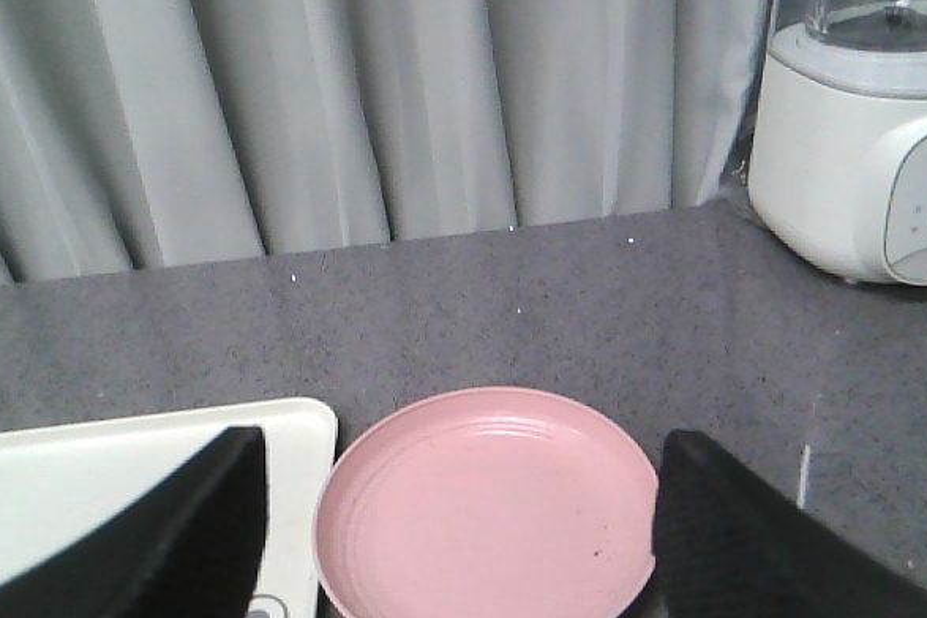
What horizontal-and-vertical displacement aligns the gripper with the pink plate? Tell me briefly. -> 0.6in to the right and 8.7in down.
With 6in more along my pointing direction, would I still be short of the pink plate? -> Yes
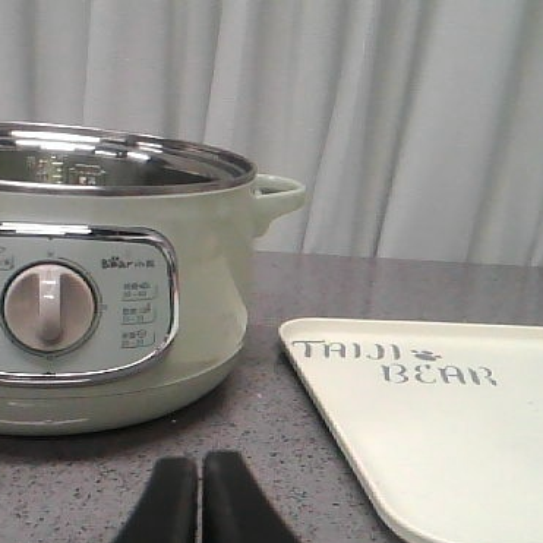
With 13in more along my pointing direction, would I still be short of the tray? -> No
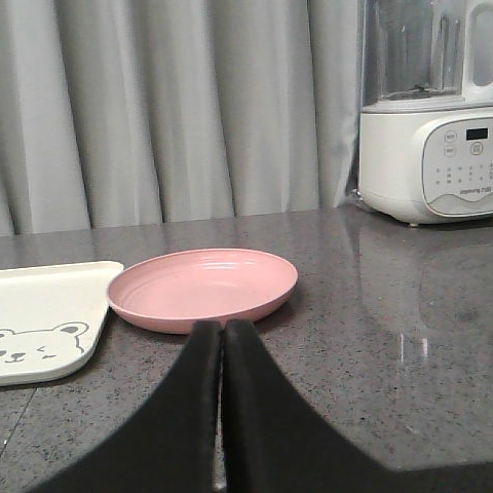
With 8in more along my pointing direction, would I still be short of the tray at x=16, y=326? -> Yes
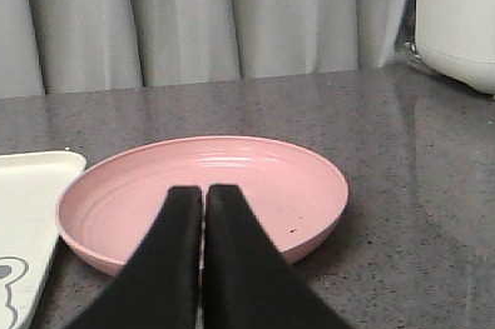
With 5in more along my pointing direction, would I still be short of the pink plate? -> Yes
